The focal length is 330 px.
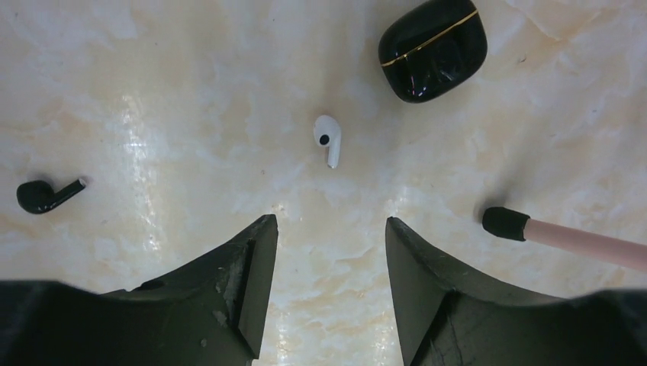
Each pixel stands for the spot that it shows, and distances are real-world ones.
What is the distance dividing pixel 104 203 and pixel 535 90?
0.869 ft

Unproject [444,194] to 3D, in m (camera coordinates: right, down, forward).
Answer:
(0.076, 0.007, 0.216)

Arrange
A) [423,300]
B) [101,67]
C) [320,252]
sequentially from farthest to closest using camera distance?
[320,252] > [101,67] > [423,300]

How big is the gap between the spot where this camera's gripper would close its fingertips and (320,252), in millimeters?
76

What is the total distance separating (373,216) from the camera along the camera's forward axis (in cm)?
21.5

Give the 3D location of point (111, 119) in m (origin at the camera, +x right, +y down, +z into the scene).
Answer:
(-0.116, -0.034, 0.174)

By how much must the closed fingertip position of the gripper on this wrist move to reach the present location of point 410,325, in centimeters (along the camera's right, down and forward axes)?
(2.6, 2.6, -4.5)

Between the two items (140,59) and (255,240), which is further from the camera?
(140,59)

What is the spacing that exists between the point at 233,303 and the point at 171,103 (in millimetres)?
131

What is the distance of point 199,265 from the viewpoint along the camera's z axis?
90 millimetres

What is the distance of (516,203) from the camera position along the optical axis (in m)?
0.226

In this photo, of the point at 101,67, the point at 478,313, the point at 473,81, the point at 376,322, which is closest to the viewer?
the point at 478,313

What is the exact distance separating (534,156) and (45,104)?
286 millimetres

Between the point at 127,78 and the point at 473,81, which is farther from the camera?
the point at 473,81

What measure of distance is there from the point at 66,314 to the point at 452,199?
8.38 inches

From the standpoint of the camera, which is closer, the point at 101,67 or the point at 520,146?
the point at 101,67

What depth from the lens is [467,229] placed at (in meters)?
0.228

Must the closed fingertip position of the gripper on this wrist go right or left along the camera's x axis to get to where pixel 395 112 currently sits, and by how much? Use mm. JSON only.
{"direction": "right", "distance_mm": 39}

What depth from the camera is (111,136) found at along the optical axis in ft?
0.582

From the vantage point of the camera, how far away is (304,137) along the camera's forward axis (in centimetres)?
19.1

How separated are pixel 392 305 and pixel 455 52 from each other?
0.176 metres

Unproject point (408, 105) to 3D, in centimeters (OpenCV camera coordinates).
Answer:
(4.6, -4.5, 19.2)

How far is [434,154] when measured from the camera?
20.5 cm

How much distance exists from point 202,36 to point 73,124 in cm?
8.4

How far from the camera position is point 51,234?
0.193m

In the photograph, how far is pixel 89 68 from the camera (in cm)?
16.5

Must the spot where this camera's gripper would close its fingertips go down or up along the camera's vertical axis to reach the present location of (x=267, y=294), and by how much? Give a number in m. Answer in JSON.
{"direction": "down", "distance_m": 0.026}
